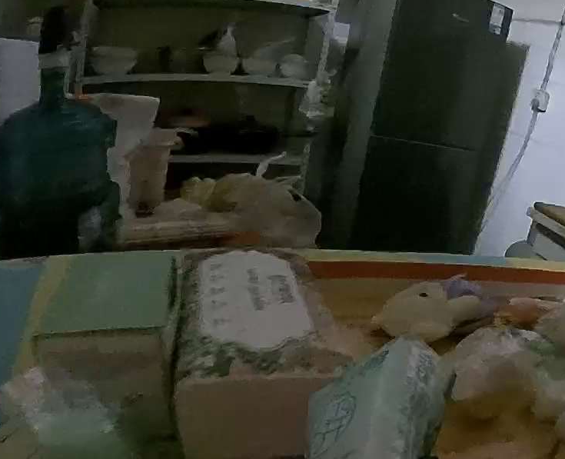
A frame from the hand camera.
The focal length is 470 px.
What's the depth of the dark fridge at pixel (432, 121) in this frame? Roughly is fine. roughly 194 cm
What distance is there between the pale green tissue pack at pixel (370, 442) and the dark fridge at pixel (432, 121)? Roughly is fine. roughly 201 cm
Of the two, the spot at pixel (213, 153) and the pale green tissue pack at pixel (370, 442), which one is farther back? the spot at pixel (213, 153)
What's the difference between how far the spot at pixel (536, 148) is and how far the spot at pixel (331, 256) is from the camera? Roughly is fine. roughly 144 cm
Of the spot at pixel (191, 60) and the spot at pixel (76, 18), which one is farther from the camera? the spot at pixel (191, 60)
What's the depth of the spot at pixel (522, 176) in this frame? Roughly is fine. roughly 200 cm
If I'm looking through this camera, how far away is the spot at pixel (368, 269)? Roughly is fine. roughly 38 cm
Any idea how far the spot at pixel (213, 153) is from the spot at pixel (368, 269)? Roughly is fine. roughly 165 cm
